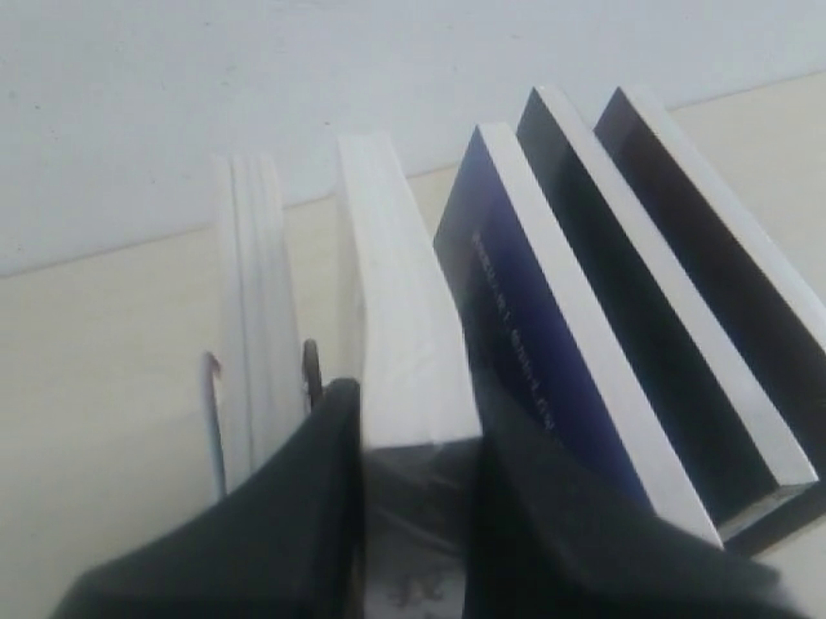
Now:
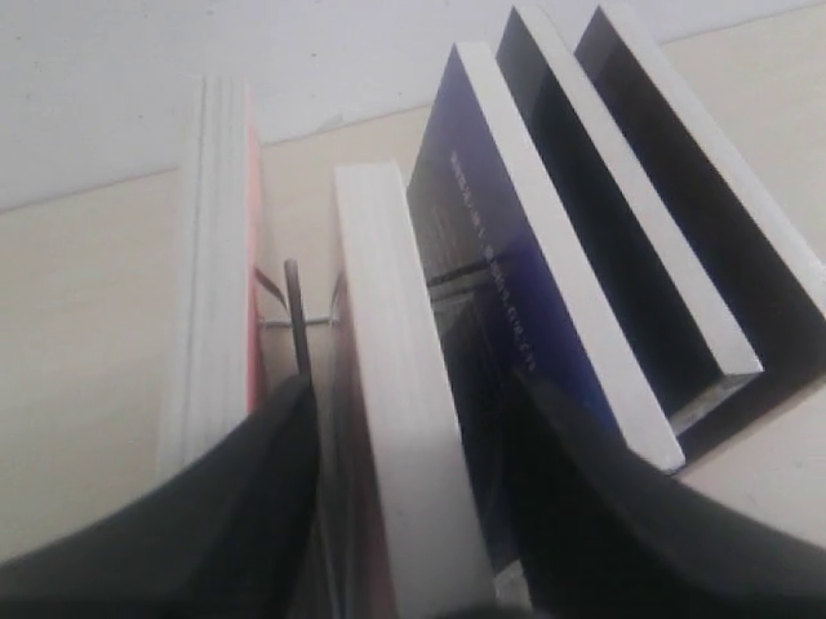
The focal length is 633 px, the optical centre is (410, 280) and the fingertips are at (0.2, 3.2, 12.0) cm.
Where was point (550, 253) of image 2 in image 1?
[577, 330]
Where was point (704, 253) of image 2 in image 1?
[739, 337]
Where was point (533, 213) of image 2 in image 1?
[558, 289]
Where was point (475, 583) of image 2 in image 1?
out of view
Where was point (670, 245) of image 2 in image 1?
[701, 325]
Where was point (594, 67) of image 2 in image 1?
[614, 144]
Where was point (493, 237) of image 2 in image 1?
[518, 319]
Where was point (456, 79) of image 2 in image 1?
[478, 159]
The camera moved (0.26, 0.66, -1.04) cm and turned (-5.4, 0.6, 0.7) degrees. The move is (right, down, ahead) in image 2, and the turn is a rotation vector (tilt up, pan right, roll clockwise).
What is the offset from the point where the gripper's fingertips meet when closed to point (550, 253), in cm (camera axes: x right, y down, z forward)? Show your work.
In image 1: (577, 330)
Lens distortion: small
Corrected for the turn = (577, 330) rotated by (5.4, -0.6, -0.7) degrees = (570, 268)
Shift in x = 570 - 550 = 20 px
Pixels from centre = 570 - 410 = 160 px
Depth = (focal length * move right - pixels from centre * move ahead) / shift = (633 * 0.26 - 160 * (-1.04)) / 20 = (164.58 - (-166.4)) / 20 = 330.98 / 20 = 16.5 cm
Right of the camera = (x - centre x) * depth / focal length = (550 - 410) * 16.5 / 633 = 3.6 cm
Down from the camera = (y - centre y) * depth / focal length = (253 - 280) * 16.5 / 633 = -0.7 cm
From the fingertips = (right, down, depth) - fingertips = (3.6, -0.7, 16.5) - (0.2, 3.2, 12.0) = (3.4, -3.9, 4.5) cm
Between the fingers? no
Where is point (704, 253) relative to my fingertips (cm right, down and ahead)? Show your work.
In image 1: (739, 337)
Lens distortion: small
Corrected for the turn = (739, 337) rotated by (5.4, -0.6, -0.7) degrees = (730, 273)
Shift in x = 730 - 704 = 26 px
Pixels from centre = 730 - 410 = 320 px
Depth = (focal length * move right - pixels from centre * move ahead) / shift = (633 * 0.26 - 320 * (-1.04)) / 26 = (164.58 - (-332.8)) / 26 = 497.38 / 26 = 19.1 cm
Right of the camera = (x - centre x) * depth / focal length = (704 - 410) * 19.1 / 633 = 8.9 cm
Down from the camera = (y - centre y) * depth / focal length = (253 - 280) * 19.1 / 633 = -0.8 cm
From the fingertips = (right, down, depth) - fingertips = (8.9, -0.8, 19.1) - (0.2, 3.2, 12.0) = (8.7, -4.0, 7.1) cm
Between the fingers? no
